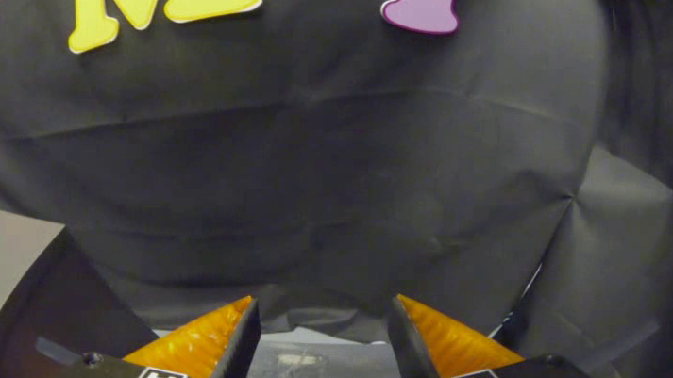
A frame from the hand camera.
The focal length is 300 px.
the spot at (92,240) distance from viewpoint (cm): 66.9
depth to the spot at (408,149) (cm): 54.8
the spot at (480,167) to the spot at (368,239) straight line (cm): 32.2
